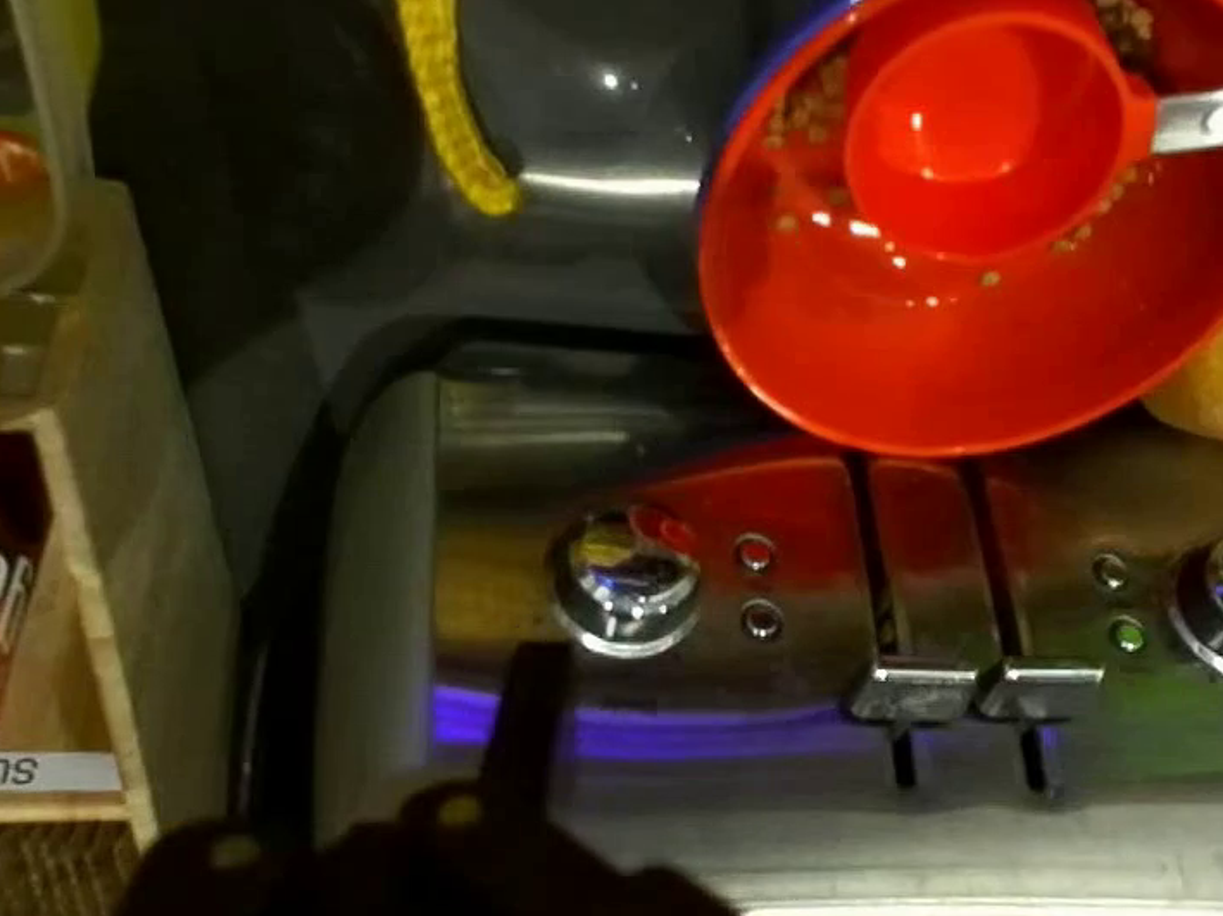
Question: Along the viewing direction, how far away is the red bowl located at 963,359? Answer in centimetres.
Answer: Its depth is about 34.4cm.

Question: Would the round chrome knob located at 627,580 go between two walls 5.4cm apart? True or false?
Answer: True

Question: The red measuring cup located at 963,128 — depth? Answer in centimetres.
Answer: I'd estimate 30.3cm.

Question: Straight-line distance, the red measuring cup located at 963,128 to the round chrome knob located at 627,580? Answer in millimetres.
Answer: ~135mm

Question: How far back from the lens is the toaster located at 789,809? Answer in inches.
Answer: About 11.2in from the camera.

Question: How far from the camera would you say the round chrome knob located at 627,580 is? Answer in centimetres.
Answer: Roughly 28.9cm.

